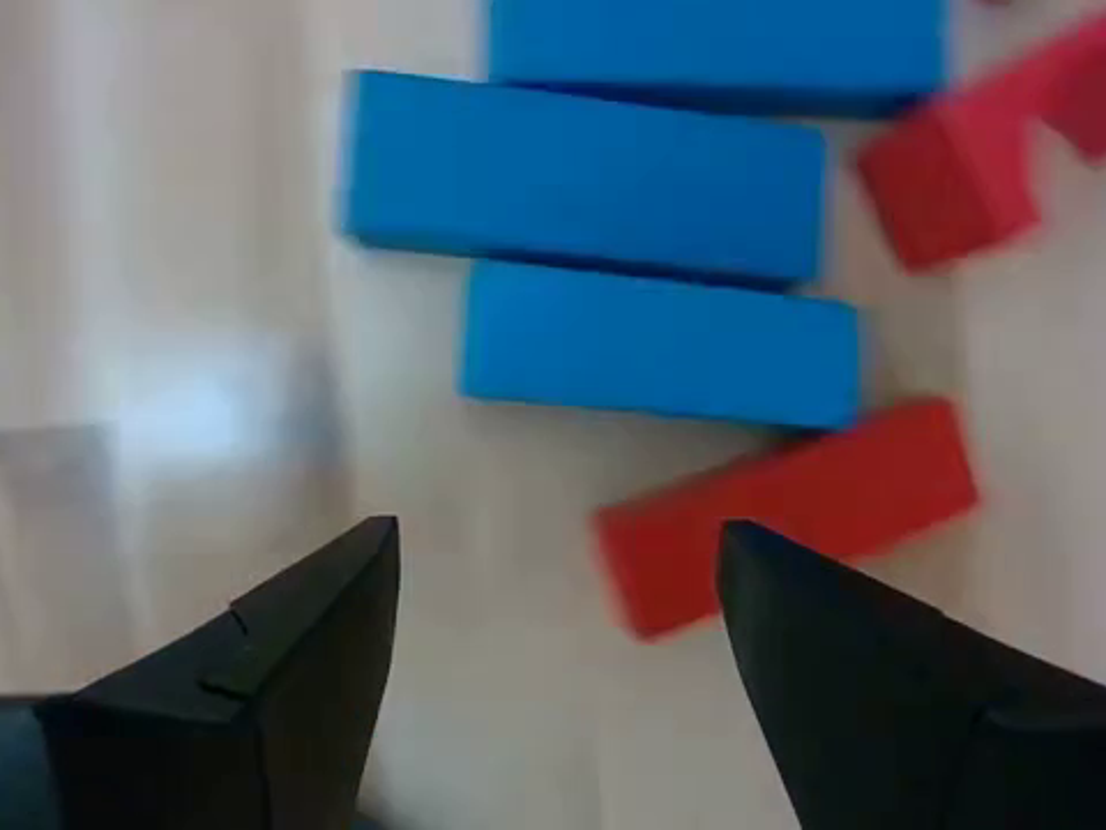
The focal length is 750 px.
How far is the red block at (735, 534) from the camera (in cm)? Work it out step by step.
Physical span ≈ 7.4 cm
Edges: (612, 578), (964, 455)
Apparent span = √((964 − 612)² + (578 − 455)²) = 373 px
Depth = focal length × physical span / apparent span = 750 × 7.4 / 373 = 14.9 cm
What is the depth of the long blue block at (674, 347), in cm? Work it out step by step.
Physical span ≈ 7.4 cm
Edges: (467, 328), (857, 364)
Apparent span = √((857 − 467)² + (364 − 328)²) = 392 px
Depth = focal length × physical span / apparent span = 750 × 7.4 / 392 = 14.2 cm
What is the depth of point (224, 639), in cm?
6.7
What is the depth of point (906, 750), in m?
0.065
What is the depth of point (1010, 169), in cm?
13.2
